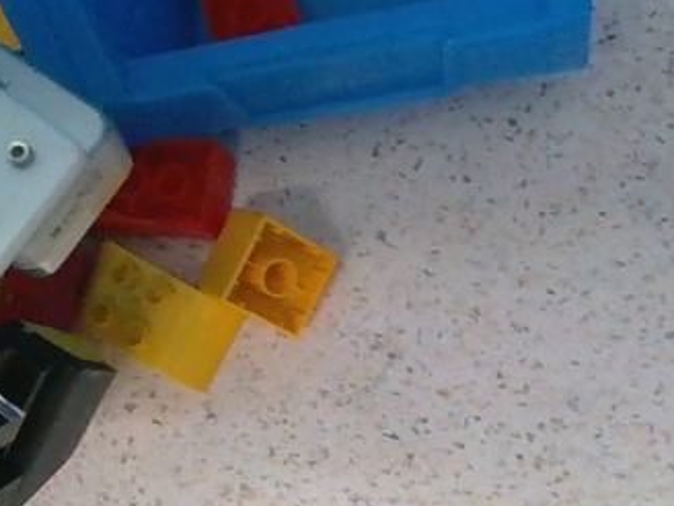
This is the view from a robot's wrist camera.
Q: Out of point (1, 307) and point (68, 194), which one is the farther away?
A: point (1, 307)
Q: what is distance of point (196, 56) to the camera
A rough figure will do.
A: 25 cm
Q: Let me check the distance from point (290, 330) to point (360, 208). A rough figure will do.
A: 5 cm
Q: What depth would a depth sensor at the camera report for point (627, 449)? A rough figure will do.
A: 25 cm
Q: Depth comparison between point (105, 27) and point (360, 208): which is farther?
A: point (360, 208)
Q: Point (290, 330) is how far from the camera? A rough figure will do.
A: 27 cm
